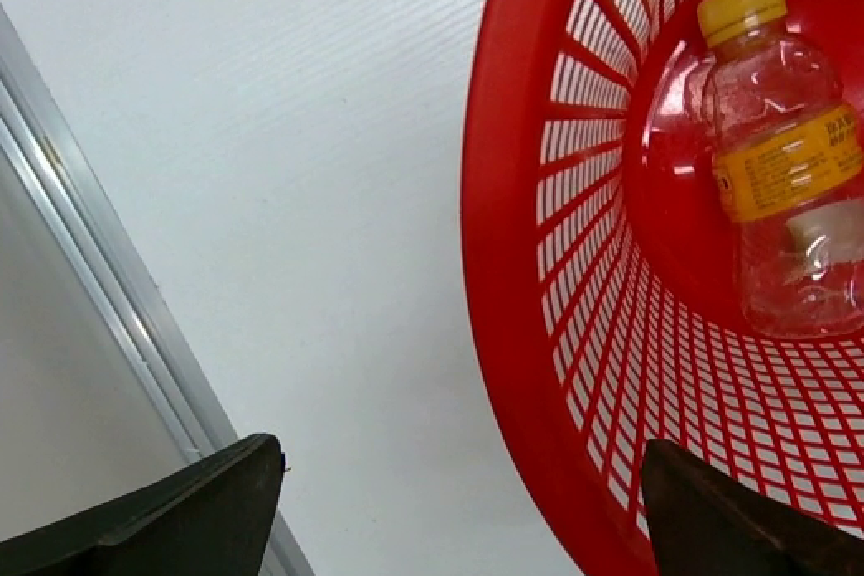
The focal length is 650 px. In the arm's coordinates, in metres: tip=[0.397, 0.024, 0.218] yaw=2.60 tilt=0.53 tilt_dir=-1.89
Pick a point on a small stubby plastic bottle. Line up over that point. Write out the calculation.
Small stubby plastic bottle: at (818, 255)
Where the gripper would land: (523, 271)
Gap right in the image ≈ 0.126 m
Gap up in the image ≈ 0.021 m
Image right, in the arm's axes = (cos(yaw), sin(yaw)) = (cos(2.60), sin(2.60)) = (-0.857, 0.516)
Image up, in the arm's axes = (-sin(yaw), cos(yaw)) = (-0.516, -0.857)
Move = gap right * image right + gap up * image up = 0.126 * (-0.857, 0.516) + 0.021 * (-0.516, -0.857) = (-0.119, 0.047) m
New position = tip + move = (0.397, 0.024) + (-0.119, 0.047) = (0.278, 0.071) m
Length of the move = sqrt((-0.119)^2 + 0.047^2) = 0.128 m
Already lined up (within 0.02 m)? 0.128 >= 0.02, so no
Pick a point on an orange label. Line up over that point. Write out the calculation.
Orange label: at (811, 158)
Where the gripper would land: (523, 271)
Gap right in the image ≈ 0.115 m
Gap up in the image ≈ 0.060 m
Image right, in the arm's axes = (cos(yaw), sin(yaw)) = (cos(2.60), sin(2.60)) = (-0.857, 0.516)
Image up, in the arm's axes = (-sin(yaw), cos(yaw)) = (-0.516, -0.857)
Move = gap right * image right + gap up * image up = 0.115 * (-0.857, 0.516) + 0.060 * (-0.516, -0.857) = (-0.130, 0.008) m
New position = tip + move = (0.397, 0.024) + (-0.130, 0.008) = (0.267, 0.032) m
Length of the move = sqrt((-0.130)^2 + 0.008^2) = 0.130 m
Already lined up (within 0.02 m)? 0.130 >= 0.02, so no
